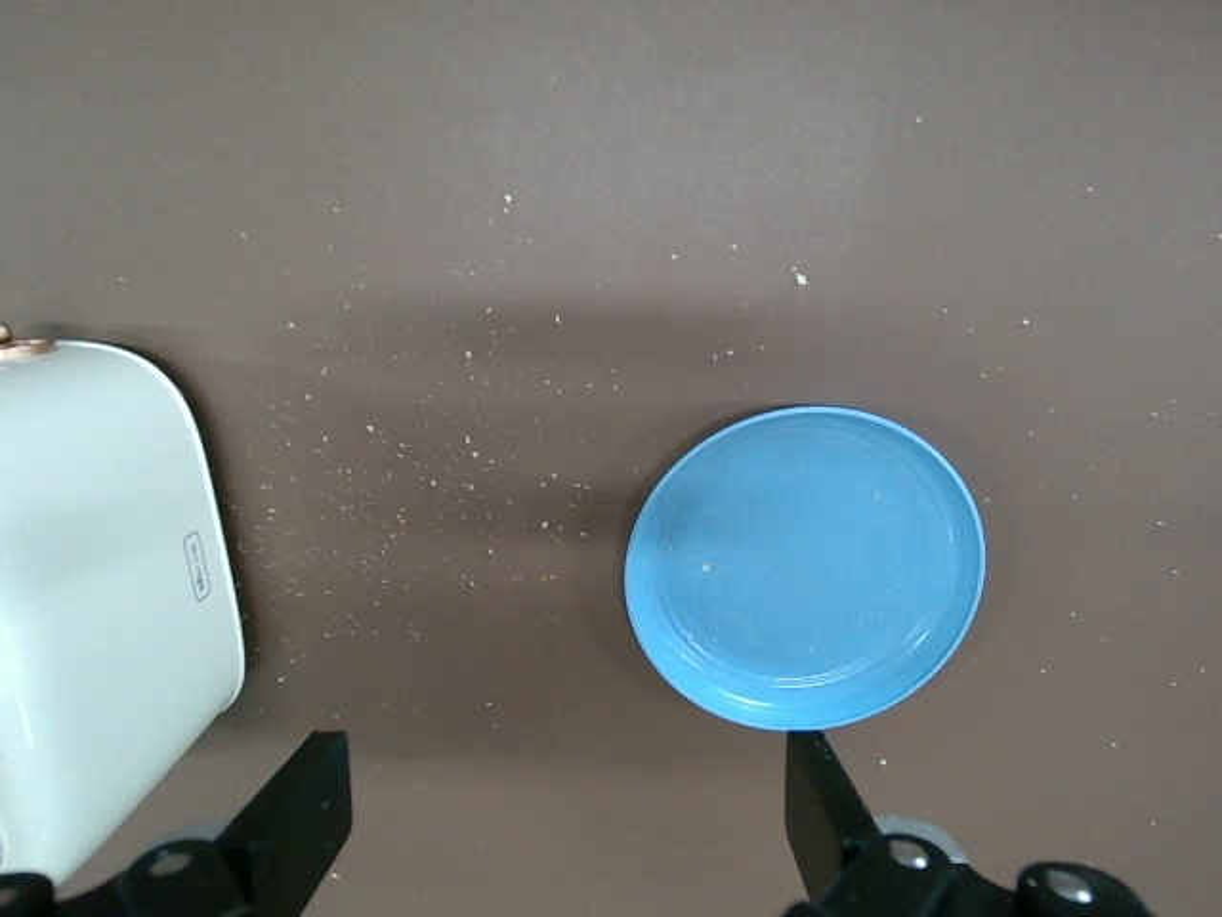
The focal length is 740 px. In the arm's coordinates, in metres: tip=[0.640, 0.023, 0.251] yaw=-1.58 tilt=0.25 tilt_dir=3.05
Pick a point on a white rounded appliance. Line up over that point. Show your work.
White rounded appliance: pixel (96, 575)
Where the gripper would land: (608, 425)
Gap right in the picture ≈ -0.218 m
Gap up in the picture ≈ -0.032 m
Picture right, in the arm's axes = (cos(yaw), sin(yaw)) = (cos(-1.58), sin(-1.58)) = (-0.009, -1.000)
Picture up, in the arm's axes = (-sin(yaw), cos(yaw)) = (1.000, -0.009)
Move = gap right × picture right + gap up × picture up = -0.218 × (-0.009, -1.000) + (-0.032) × (1.000, -0.009) = (-0.030, 0.218) m
Target = tip + move = (0.640, 0.023) + (-0.030, 0.218) = (0.610, 0.241) m
Length of the move = √((-0.030)² + 0.218²) = 0.220 m
Lined up before moving (within 0.02 m)? 0.220 ≥ 0.02, so no
